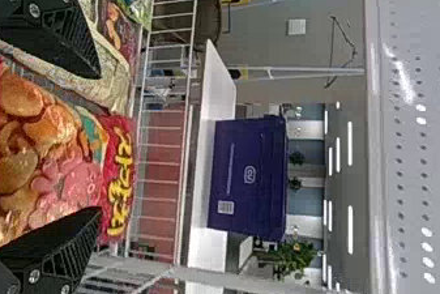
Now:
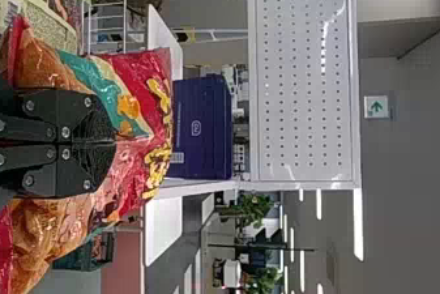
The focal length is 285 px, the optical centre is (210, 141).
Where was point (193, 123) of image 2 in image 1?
[247, 169]
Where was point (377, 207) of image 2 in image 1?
out of view
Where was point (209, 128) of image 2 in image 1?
[265, 176]
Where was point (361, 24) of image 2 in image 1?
out of view
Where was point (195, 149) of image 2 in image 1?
[245, 199]
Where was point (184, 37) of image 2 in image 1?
[237, 74]
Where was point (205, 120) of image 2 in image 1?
[260, 167]
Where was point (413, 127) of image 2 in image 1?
out of view
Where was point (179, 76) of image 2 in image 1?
[231, 114]
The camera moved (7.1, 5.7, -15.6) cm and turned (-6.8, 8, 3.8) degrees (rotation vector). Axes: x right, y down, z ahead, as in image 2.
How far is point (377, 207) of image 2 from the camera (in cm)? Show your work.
In image 1: out of view, so can't triangulate
Depth ~ 315.8 cm
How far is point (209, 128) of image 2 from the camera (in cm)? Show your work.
In image 1: (265, 176)
Lens distortion: small
With the camera's turn undone = (265, 176) rotated by (6.8, -8, -3.8) degrees = (225, 139)
Parallax in x = 225 - 209 = 16 px
Pixels from centre = 225 - 210 = 15 px
Depth = (focal length * move right - pixels from centre * move ahead) / parallax = (285 * 7.1 - 15 * (-15.6)) / 16 = (2023.5 - (-234)) / 16 = 2257.5 / 16 = 141.1 cm
